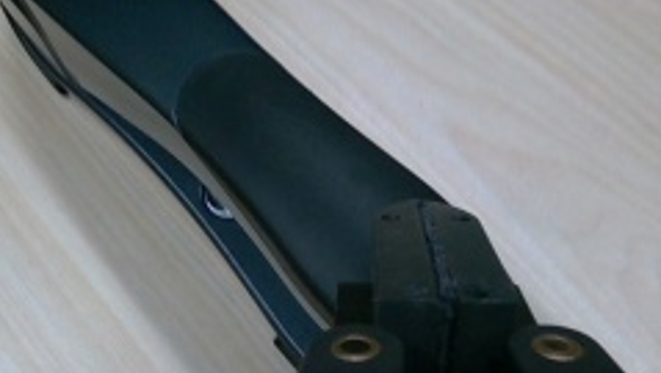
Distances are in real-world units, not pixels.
The vector from the point at <272, 233> to the point at <369, 15> has a length of 16 cm.
The vector from the point at <430, 62> to the point at <175, 73> has a length of 12 cm.
The vector from the point at <23, 349> to the point at <568, 20> has a length of 24 cm.
Depth comparison of the point at <654, 310> and the point at <369, 15>: the farther is the point at <369, 15>.
Seen from the camera, of the point at <430, 62> and the point at <23, 349> the further one is the point at <430, 62>.
